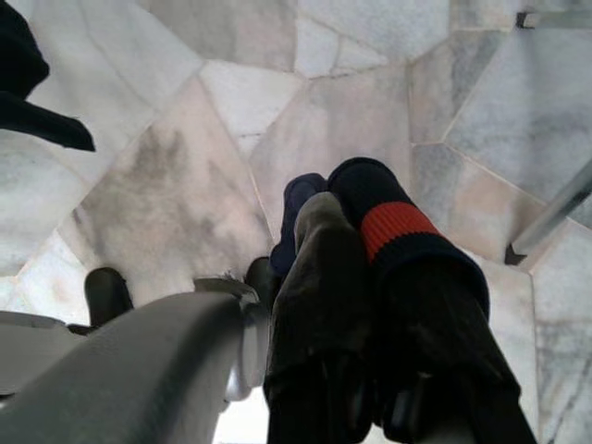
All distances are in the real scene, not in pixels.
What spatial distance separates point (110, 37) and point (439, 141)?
0.612 metres

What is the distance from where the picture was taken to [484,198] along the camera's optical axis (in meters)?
0.638

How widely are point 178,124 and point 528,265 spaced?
0.647m

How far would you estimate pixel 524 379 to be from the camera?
0.628m

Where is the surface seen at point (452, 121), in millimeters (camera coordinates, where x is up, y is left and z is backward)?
(164, -266, -646)

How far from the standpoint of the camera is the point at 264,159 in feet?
2.137

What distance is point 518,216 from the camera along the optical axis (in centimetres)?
63.5

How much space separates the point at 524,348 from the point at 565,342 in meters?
0.067

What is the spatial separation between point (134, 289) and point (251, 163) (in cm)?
29.8

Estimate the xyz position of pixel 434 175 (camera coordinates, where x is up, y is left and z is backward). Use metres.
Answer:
(0.071, -0.233, -0.643)

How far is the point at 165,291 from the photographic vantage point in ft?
2.112

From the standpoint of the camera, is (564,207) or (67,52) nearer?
(564,207)

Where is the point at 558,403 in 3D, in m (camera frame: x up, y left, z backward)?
(-0.311, -0.432, -0.625)

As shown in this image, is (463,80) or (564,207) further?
(463,80)

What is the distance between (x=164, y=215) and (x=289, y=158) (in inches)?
9.42

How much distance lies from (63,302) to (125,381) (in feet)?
2.247

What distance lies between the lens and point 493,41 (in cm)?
65.1

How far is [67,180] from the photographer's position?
2.159 ft

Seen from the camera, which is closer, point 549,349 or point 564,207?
point 564,207

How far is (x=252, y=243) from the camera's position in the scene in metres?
0.644

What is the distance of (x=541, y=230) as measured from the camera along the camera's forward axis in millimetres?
548
